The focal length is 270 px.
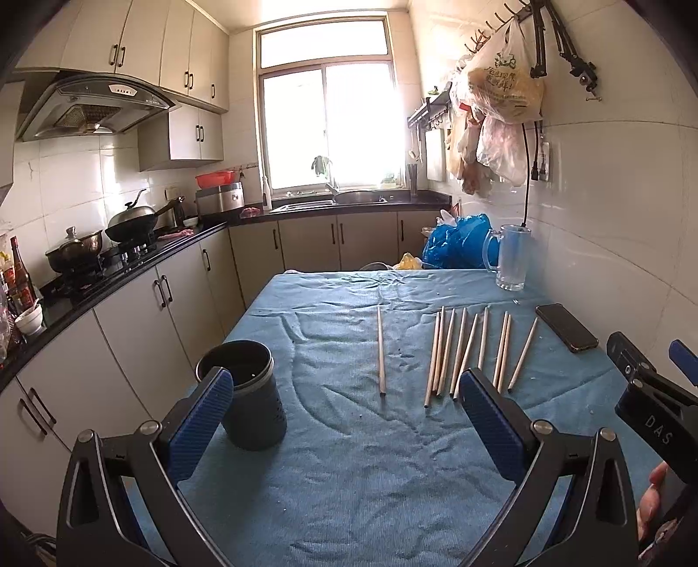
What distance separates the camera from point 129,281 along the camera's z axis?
0.752 meters

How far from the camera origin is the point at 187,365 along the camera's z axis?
3.627 feet

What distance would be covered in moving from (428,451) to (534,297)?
0.483m

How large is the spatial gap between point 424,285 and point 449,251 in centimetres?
33.7

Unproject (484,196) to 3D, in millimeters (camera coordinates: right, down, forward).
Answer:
(606, -418, 1012)

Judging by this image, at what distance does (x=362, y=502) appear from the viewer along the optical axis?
188 millimetres

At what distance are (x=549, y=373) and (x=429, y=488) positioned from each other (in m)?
0.260

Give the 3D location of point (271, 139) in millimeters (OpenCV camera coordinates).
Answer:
(-629, -1267, 1916)

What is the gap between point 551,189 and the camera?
55.8cm

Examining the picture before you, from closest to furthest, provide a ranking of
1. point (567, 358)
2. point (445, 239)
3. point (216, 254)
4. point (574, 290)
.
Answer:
point (567, 358), point (574, 290), point (445, 239), point (216, 254)

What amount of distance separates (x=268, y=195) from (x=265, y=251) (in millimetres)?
481

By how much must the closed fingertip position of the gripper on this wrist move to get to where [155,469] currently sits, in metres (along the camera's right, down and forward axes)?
(-0.049, 0.011, -0.086)

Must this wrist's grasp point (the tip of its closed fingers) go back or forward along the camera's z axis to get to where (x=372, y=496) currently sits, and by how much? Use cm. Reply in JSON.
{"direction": "forward", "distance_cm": 6.2}

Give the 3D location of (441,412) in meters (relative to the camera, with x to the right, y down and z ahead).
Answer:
(0.112, 0.143, 0.282)

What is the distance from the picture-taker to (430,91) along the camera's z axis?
1.051 m

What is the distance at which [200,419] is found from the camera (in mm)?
77

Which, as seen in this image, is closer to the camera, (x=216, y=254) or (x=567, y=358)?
(x=567, y=358)

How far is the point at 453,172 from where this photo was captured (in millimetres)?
1104

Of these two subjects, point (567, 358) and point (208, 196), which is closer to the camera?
point (567, 358)

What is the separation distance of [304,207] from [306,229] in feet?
0.541

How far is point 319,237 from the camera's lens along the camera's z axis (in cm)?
159.9

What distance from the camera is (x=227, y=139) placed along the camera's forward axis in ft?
5.914

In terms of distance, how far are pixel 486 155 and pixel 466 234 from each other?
0.928 ft

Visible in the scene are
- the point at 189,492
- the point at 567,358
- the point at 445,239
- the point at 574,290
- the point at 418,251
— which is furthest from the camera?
the point at 418,251

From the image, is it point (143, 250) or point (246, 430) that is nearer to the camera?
point (246, 430)

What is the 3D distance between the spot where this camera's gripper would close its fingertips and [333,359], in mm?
270

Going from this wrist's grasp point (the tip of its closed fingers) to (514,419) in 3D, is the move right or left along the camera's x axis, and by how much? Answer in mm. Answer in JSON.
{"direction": "right", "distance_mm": 55}
